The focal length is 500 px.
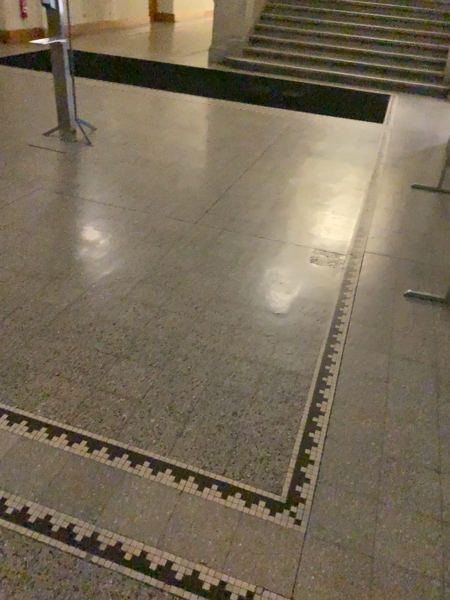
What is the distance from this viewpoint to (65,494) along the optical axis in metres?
1.56

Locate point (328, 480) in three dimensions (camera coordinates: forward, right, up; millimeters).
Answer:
(1665, 349, -627)

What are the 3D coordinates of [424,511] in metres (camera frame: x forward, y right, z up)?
(1.60, 0.64, -0.70)

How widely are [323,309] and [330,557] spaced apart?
1.32 meters

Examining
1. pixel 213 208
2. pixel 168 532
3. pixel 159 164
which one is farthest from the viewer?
pixel 159 164

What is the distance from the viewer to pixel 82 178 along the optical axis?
3.80 m

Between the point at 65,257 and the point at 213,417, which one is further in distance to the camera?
the point at 65,257

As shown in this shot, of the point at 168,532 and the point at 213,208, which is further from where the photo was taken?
the point at 213,208

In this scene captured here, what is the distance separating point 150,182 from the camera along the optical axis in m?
3.83

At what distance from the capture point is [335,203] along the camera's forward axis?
12.3 feet

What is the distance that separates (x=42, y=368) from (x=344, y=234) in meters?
2.13

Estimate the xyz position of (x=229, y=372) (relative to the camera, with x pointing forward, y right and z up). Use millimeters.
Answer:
(2086, 24, -333)

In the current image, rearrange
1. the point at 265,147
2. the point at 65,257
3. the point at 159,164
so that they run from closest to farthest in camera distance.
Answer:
the point at 65,257, the point at 159,164, the point at 265,147

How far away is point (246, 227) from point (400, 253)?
100 cm

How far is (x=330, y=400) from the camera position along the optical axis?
2.00 m

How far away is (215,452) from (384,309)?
4.29 ft

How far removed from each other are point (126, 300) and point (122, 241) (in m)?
0.63

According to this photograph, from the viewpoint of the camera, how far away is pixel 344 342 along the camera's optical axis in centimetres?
233

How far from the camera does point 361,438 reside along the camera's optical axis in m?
1.83

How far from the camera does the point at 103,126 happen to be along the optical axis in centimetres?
498

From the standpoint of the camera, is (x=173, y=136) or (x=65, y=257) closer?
(x=65, y=257)

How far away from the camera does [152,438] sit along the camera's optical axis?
5.77 ft

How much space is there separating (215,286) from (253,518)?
1358 millimetres
